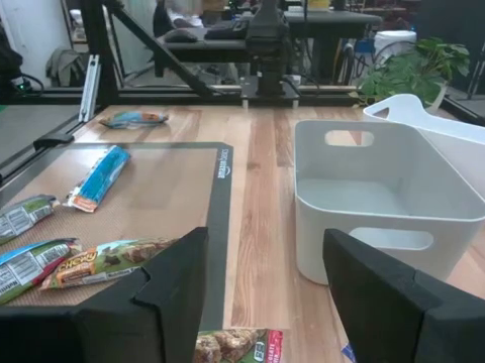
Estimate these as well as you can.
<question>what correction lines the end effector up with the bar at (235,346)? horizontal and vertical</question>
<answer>That's 0.4 inches left and 4.5 inches down.</answer>
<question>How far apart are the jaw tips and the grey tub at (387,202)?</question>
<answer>12.8 inches away.</answer>
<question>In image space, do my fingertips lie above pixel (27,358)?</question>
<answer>Yes.</answer>
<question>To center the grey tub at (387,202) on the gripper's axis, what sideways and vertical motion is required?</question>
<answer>It's 6.6 inches right and 4.0 inches down in the gripper's frame.</answer>
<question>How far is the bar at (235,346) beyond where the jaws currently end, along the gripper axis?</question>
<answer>About 2.4 inches, forward only.</answer>
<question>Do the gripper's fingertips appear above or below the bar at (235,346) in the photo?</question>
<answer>The gripper's fingertips appear above the bar at (235,346) in the photo.</answer>
